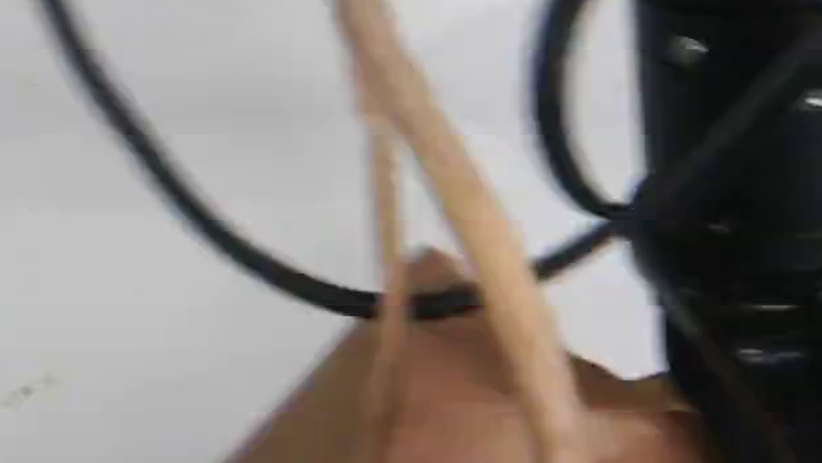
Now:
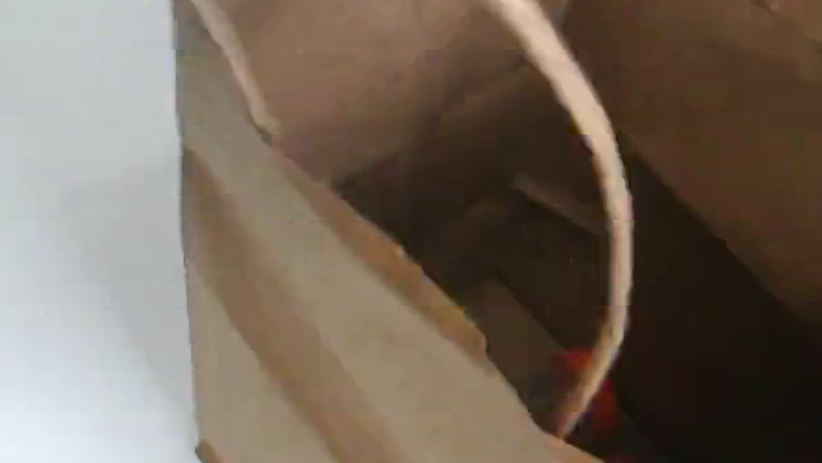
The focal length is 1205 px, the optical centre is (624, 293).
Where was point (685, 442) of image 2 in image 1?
out of view
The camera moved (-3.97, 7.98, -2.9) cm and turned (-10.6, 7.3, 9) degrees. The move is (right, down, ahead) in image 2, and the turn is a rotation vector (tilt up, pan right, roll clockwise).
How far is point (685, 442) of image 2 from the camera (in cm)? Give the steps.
In image 1: out of view, so can't triangulate
Depth ≈ 48.2 cm
